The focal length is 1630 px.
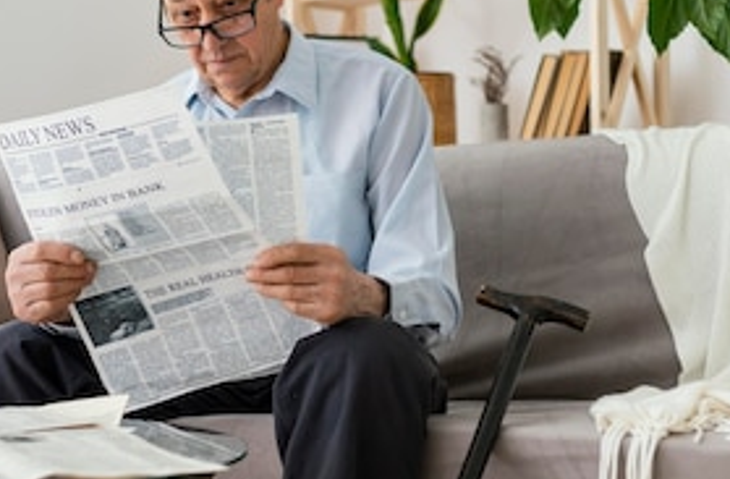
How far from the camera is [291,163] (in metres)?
1.67

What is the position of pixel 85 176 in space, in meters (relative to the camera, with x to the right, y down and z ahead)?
(-0.28, -0.06, 1.63)

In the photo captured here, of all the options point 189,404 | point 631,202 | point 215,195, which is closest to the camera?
point 215,195

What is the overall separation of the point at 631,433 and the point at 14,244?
1.48 metres

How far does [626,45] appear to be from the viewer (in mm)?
3316

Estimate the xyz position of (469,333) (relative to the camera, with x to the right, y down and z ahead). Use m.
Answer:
(0.15, 0.14, 2.35)

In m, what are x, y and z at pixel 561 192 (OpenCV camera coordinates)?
(0.28, -0.07, 2.36)

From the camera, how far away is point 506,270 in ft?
7.72

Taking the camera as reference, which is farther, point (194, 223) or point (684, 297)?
point (684, 297)

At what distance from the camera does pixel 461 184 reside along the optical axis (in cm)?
243

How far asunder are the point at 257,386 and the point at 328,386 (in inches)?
11.1

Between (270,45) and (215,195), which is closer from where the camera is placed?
(215,195)

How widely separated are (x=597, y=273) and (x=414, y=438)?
626mm

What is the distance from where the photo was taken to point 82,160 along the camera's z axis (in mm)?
1619

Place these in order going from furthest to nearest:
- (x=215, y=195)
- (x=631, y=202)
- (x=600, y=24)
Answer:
1. (x=600, y=24)
2. (x=631, y=202)
3. (x=215, y=195)

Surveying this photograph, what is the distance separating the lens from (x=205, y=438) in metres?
1.50

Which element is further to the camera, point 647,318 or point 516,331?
point 647,318

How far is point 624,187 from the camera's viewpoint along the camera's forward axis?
2.32 meters

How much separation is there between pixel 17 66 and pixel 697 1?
5.94 ft

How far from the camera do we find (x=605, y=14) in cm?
324

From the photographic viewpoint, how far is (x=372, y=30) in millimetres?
4040

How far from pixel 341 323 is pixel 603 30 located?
5.41 ft

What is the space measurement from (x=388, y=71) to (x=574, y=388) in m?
0.54
